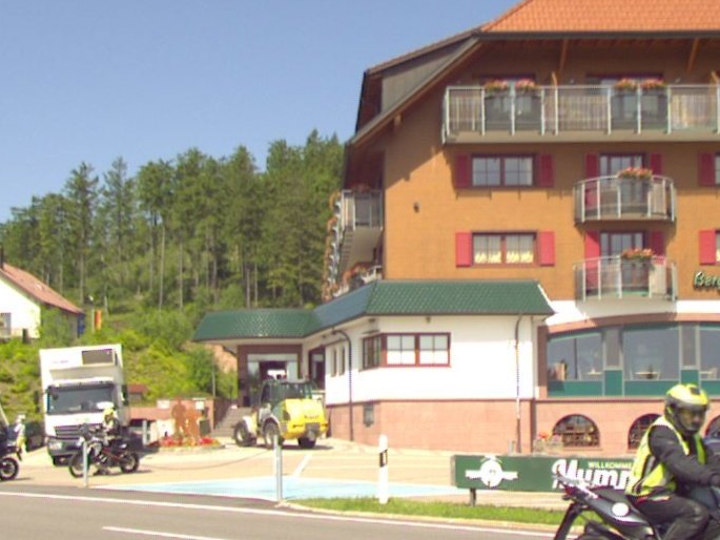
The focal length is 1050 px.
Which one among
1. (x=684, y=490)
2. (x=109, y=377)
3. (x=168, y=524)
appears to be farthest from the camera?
(x=109, y=377)

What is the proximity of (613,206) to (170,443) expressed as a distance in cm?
1808

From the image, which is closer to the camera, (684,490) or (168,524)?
(684,490)

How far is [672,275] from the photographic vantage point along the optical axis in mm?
39691

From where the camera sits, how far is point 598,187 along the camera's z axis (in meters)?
39.6

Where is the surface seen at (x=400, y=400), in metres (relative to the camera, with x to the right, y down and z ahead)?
(1.47, 4.63, 37.93)

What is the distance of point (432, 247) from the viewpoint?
40.1m

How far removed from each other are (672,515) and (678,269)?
3501cm

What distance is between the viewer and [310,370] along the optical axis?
4808 cm

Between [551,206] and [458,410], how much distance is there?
8.46 meters

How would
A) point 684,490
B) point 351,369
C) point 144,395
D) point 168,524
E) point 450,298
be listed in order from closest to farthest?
point 684,490 → point 168,524 → point 450,298 → point 351,369 → point 144,395

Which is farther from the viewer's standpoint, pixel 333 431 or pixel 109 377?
pixel 333 431

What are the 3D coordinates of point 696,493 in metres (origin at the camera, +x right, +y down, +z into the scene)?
(2.21, 1.43, 6.91)

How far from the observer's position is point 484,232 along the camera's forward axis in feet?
132

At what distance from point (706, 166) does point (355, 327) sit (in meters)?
14.4

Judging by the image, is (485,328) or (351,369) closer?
(485,328)

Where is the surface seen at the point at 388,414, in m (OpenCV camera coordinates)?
(1.01, 5.10, 37.90)

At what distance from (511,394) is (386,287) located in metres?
5.90

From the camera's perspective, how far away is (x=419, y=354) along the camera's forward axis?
38454 millimetres

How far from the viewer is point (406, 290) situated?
1509 inches

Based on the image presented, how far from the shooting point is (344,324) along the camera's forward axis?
39.9 meters

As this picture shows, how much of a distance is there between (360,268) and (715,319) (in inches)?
567

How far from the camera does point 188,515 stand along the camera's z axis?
16418mm
